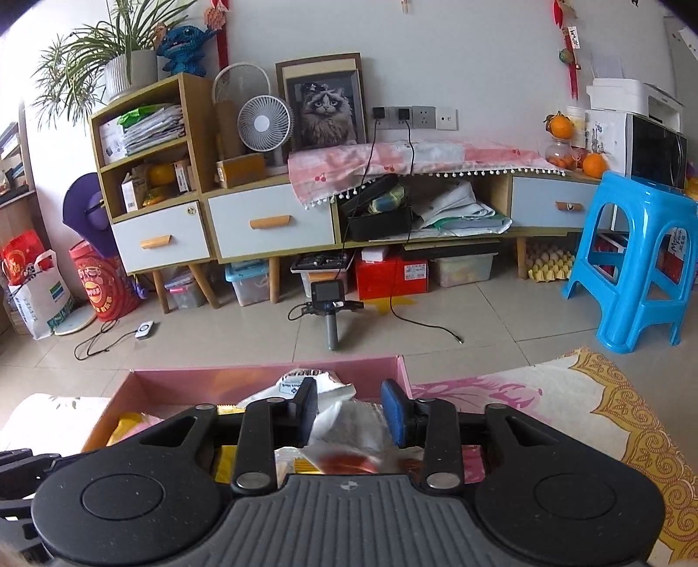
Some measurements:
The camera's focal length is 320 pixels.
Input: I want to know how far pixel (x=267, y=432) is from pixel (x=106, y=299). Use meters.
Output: 1.396 meters
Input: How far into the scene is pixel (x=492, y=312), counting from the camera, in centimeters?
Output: 91.5 centimeters.
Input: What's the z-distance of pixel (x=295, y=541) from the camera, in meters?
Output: Pixel (x=295, y=541) sits about 0.040 meters away.
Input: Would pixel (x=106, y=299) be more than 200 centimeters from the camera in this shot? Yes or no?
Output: no
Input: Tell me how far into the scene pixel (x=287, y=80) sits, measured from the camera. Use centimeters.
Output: 89.0 centimeters, roughly.
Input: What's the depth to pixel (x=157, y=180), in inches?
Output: Pixel (x=157, y=180) sits about 37.1 inches away.
